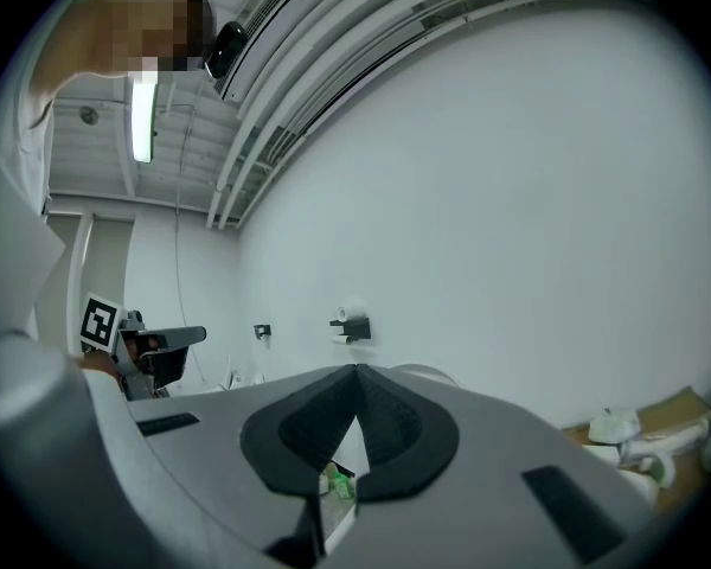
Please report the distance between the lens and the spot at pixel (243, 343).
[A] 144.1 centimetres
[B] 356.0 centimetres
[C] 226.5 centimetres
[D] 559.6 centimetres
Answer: [C]
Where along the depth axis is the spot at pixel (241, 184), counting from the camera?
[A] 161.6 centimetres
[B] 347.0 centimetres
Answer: [A]
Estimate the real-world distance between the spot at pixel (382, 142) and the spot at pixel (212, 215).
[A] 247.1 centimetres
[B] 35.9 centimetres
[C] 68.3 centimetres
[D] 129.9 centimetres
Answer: [A]
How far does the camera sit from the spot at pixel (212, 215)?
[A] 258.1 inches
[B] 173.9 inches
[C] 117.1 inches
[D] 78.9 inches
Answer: [D]
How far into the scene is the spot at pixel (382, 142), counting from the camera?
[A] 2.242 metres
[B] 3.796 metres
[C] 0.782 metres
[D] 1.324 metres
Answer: [C]
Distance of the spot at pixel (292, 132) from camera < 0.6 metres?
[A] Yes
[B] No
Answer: [B]
